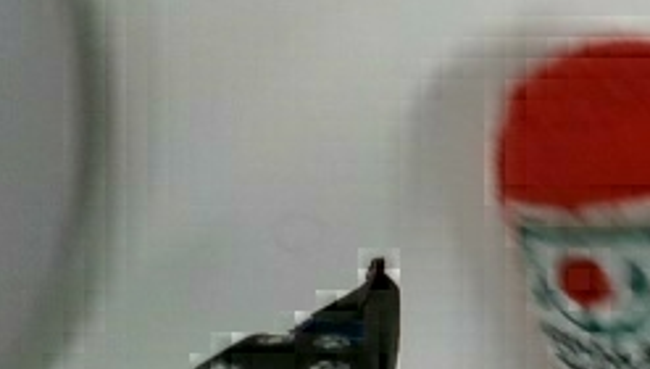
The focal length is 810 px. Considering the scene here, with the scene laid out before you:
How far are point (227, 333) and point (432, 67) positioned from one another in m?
0.08

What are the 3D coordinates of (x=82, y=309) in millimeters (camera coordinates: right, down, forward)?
(-58, 30, 206)

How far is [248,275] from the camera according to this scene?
0.650 ft

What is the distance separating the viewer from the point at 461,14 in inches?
7.41

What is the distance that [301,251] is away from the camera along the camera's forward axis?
0.642 ft

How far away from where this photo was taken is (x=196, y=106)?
0.20m

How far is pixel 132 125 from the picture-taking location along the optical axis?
20.4 centimetres

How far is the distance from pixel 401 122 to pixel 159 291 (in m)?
0.07

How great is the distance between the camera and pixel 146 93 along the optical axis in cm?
20.3

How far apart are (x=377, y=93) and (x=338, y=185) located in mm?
24

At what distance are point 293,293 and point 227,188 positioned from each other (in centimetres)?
3.0

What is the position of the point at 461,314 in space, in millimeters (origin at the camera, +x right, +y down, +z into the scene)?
(32, 31, 192)

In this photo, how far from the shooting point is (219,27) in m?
0.20

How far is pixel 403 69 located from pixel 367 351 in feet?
0.28

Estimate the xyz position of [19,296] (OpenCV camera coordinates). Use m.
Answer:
(-0.072, 0.027, 0.206)

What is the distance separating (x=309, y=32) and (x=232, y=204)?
0.147 ft

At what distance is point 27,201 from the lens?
20.5 centimetres

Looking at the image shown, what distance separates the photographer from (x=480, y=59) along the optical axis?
187 mm
